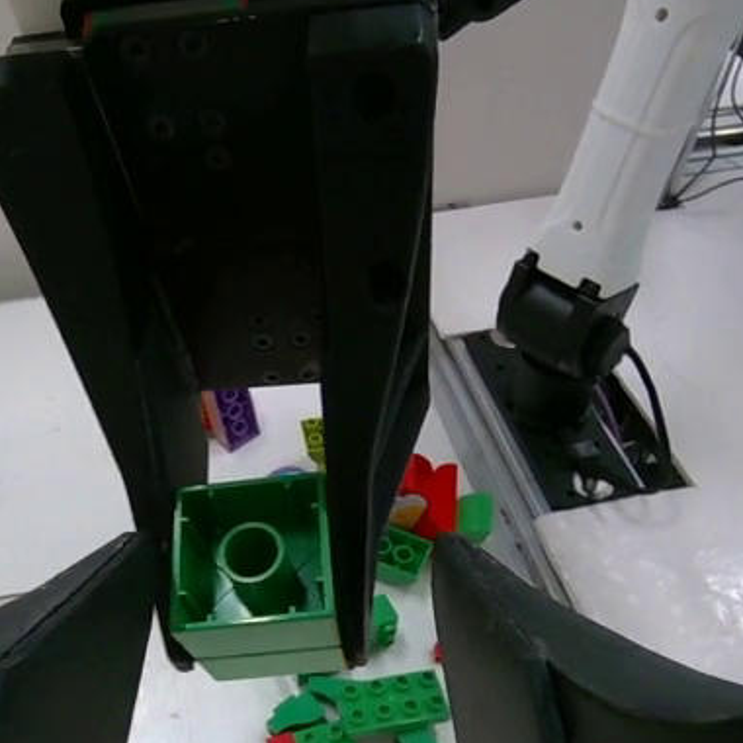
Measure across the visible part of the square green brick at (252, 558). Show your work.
Real span: about 3.6 cm
Endpoints: (250, 481), (255, 655)
Apparent span = sqrt((255 - 250)^2 + (655 - 481)^2) = 174 px
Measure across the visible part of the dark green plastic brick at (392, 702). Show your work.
Real span: about 3.3 cm
Endpoints: (388, 676), (397, 732)
Apparent span = sqrt((397 - 388)^2 + (732 - 676)^2) = 57 px
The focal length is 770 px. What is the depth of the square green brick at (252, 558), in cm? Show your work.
Depth = focal length * real span / apparent span = 770 * 3.6 / 174 = 15.9 cm
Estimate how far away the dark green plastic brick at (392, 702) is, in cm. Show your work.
Depth = focal length * real span / apparent span = 770 * 3.3 / 57 = 44.6 cm
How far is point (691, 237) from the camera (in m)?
0.794
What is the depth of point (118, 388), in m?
0.152
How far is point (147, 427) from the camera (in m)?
0.154
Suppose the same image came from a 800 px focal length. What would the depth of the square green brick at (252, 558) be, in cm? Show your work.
Depth = focal length * real span / apparent span = 800 * 3.6 / 174 = 16.6 cm
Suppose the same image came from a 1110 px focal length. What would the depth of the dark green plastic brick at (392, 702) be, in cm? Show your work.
Depth = focal length * real span / apparent span = 1110 * 3.3 / 57 = 64.3 cm
